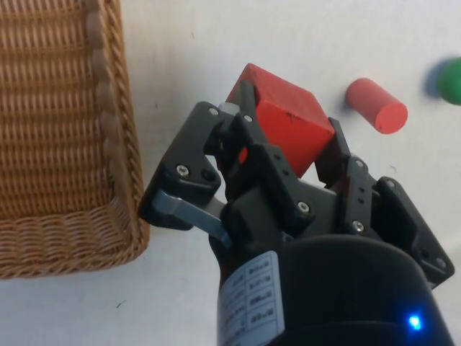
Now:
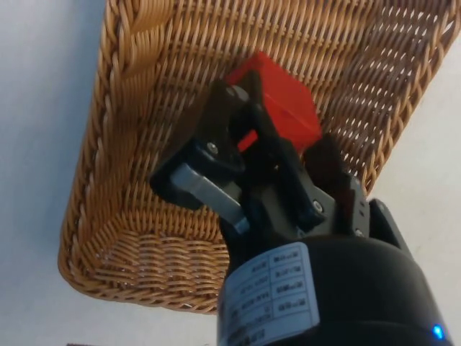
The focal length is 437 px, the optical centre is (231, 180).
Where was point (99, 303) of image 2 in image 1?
[7, 286]
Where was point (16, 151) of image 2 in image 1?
out of view
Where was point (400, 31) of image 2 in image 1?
out of view
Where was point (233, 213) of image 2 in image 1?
moved
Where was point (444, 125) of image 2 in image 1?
[229, 50]
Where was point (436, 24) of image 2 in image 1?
out of view
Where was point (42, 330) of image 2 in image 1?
out of view
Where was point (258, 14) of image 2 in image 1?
out of view
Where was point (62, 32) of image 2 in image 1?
out of view
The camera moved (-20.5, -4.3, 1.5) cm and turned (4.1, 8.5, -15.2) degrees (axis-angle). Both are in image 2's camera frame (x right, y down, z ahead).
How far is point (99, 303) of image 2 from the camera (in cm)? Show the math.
Match in image 1: (7, 286)
Lens distortion: small
Corrected for the turn = (7, 286) rotated by (-4.1, -8.5, 15.2) degrees = (-114, 252)
Shift in x = -114 − 99 = -213 px
Pixels from centre = -114 − 231 = -345 px
Depth = (focal length × move right − pixels from centre × move ahead) ÷ shift = (437 × (-20.5) − (-345) × 1.5) ÷ (-213) = (-8958.5 − (-517.5)) ÷ (-213) = -8441 ÷ (-213) = 39.6 cm
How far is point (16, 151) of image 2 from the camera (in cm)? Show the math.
Match in image 1: out of view, so can't triangulate
Estimated depth ≈ 31.5 cm
